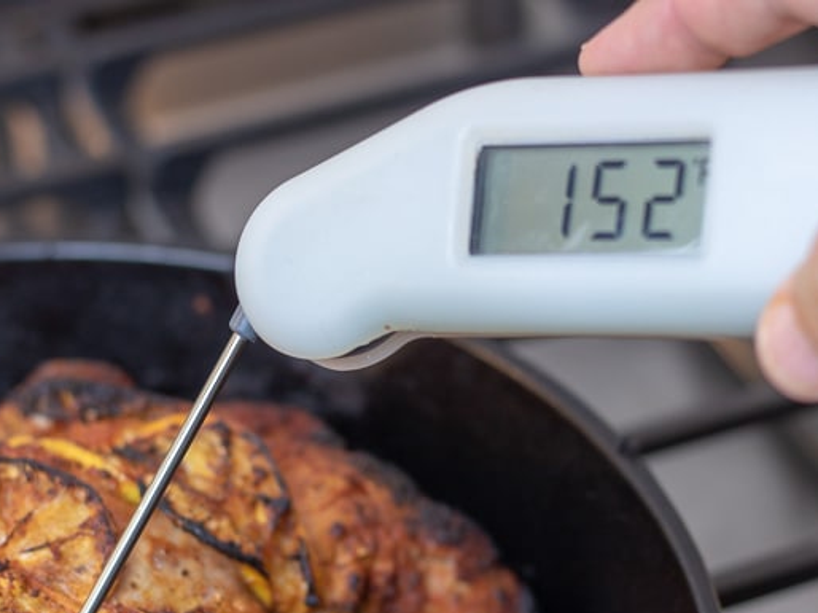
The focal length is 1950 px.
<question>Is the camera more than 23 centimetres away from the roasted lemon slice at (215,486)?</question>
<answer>yes</answer>
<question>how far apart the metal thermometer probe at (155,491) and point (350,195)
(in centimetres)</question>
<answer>7.4 centimetres</answer>
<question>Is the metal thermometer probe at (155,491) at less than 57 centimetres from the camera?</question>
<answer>yes</answer>
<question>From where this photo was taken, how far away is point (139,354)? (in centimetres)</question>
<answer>50.2 centimetres</answer>
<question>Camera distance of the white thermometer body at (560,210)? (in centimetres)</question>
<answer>33.6 centimetres</answer>
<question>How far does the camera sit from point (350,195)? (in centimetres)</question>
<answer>34.1 centimetres</answer>
